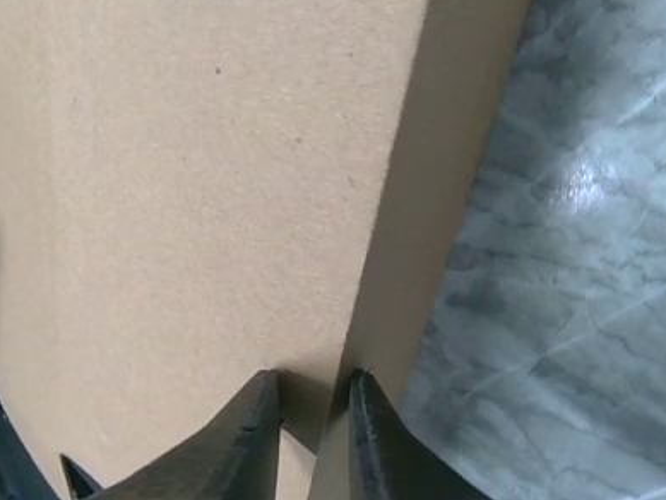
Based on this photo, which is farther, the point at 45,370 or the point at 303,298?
the point at 45,370

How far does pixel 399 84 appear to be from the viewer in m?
0.109

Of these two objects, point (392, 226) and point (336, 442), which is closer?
point (392, 226)

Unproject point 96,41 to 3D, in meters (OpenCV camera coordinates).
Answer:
(-0.053, -0.046, 0.155)

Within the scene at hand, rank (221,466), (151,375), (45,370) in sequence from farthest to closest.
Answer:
(45,370), (151,375), (221,466)

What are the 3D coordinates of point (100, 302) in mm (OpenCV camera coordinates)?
(-63, 14, 183)

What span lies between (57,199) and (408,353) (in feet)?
0.339

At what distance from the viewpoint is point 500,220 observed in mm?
159

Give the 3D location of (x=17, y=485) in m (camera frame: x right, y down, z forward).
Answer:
(-0.189, 0.141, 0.392)

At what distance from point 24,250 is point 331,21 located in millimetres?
137

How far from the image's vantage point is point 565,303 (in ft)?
0.505

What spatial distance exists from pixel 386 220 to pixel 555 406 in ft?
0.241

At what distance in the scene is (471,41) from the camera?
125 millimetres

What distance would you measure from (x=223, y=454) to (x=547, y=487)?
10.7 cm

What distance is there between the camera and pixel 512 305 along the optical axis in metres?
0.162

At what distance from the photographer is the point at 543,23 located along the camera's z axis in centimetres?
14.2

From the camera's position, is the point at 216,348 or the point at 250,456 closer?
the point at 250,456

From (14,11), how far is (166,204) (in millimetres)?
69

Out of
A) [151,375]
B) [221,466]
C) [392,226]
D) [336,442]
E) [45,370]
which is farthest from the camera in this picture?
[45,370]

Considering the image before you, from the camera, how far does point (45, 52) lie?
0.557 feet

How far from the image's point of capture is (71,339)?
0.200 metres

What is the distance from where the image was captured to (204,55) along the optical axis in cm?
13.4

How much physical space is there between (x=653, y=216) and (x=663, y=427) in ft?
0.157
